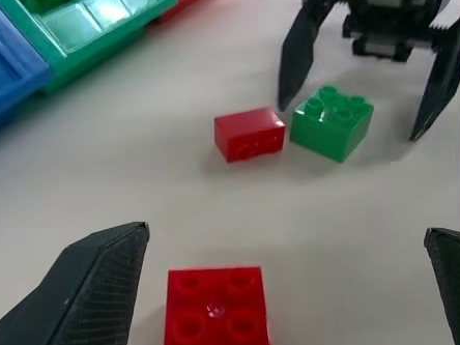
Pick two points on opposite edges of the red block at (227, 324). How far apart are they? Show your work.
Actual size ≈ 3.0 cm
Edge pixels: (164, 327), (266, 323)
Size in the image = sqrt((266 - 164)^2 + (327 - 323)^2) = 102 px
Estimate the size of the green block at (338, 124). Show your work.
Actual size ≈ 3.8 cm
Edge pixels: (298, 107), (364, 135)
Size in the image = sqrt((364 - 298)^2 + (135 - 107)^2) = 72 px
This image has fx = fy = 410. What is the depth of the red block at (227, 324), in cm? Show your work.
Distance from the camera = focal length * actual size / size in the image = 410 * 3.0 / 102 = 12.1 cm
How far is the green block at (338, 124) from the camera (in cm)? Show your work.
Distance from the camera = focal length * actual size / size in the image = 410 * 3.8 / 72 = 21.6 cm
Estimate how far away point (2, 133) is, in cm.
20.3
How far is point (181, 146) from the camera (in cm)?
20.7
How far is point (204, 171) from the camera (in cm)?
19.4
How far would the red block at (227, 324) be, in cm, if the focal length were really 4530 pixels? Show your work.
Distance from the camera = focal length * actual size / size in the image = 4530 * 3.0 / 102 = 133.2 cm
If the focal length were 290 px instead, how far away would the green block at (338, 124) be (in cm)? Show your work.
Distance from the camera = focal length * actual size / size in the image = 290 * 3.8 / 72 = 15.3 cm
